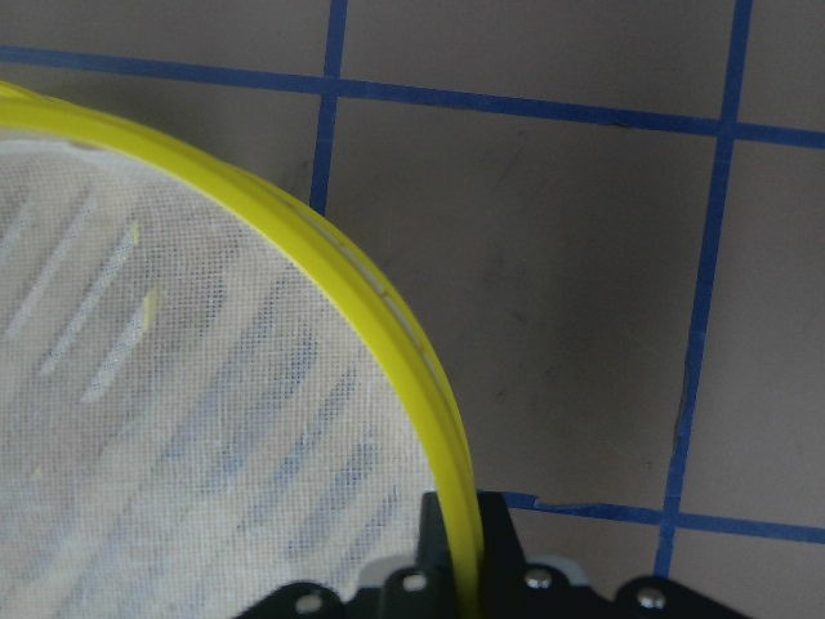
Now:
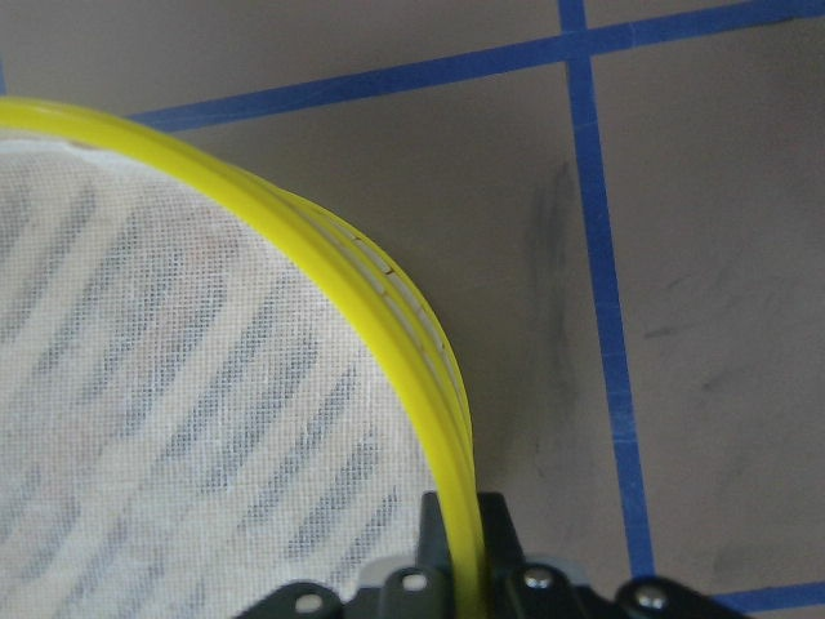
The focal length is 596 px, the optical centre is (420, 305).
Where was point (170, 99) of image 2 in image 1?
[60, 45]
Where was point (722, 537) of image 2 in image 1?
hidden
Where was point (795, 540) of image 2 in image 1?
hidden
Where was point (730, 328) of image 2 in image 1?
hidden
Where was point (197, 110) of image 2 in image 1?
[76, 57]
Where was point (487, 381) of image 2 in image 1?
hidden
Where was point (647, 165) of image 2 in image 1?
[357, 177]
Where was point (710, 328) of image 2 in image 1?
hidden
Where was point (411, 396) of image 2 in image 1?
moved
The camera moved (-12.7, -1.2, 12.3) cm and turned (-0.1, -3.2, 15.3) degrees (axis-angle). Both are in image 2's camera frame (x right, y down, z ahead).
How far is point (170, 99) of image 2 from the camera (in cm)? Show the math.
In image 1: (60, 45)
Lens distortion: small
Corrected for the turn = (60, 45) rotated by (0.1, 3.2, -15.3) degrees = (50, 149)
Disparity in x = 50 − 170 = -120 px
Pixels from centre = 50 − 420 = -370 px
Depth = (focal length × move right − pixels from centre × move ahead) / disparity = (596 × (-12.7) − (-370) × 12.3) / (-120) = (-7569.2 − (-4551)) / (-120) = -3018.2 / (-120) = 25.2 cm
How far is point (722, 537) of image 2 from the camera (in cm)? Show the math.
In image 1: hidden, so can't triangulate
Depth by eye ≈ 24.9 cm
